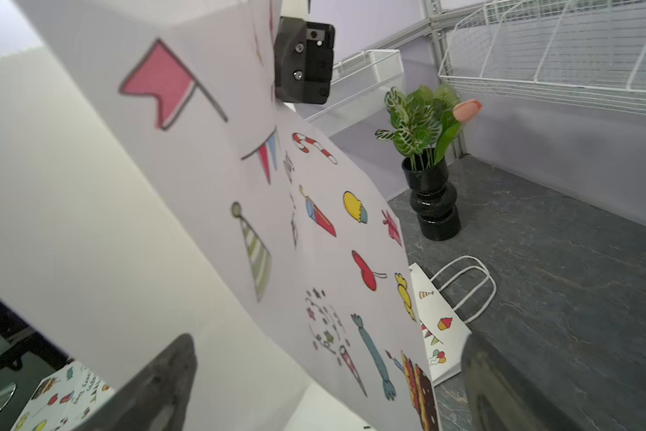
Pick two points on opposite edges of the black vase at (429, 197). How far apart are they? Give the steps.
Physical span ≈ 9.9 cm
Endpoints: (410, 202), (456, 192)
Apparent span = √((456 − 410)² + (202 − 192)²) = 47 px
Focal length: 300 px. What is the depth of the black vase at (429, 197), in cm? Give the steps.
Depth = focal length × physical span / apparent span = 300 × 9.9 / 47 = 63.2 cm
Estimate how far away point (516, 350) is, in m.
0.45
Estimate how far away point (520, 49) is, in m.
0.60
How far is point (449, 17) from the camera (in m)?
0.74
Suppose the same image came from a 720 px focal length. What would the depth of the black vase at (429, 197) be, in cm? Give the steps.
Depth = focal length × physical span / apparent span = 720 × 9.9 / 47 = 151.7 cm
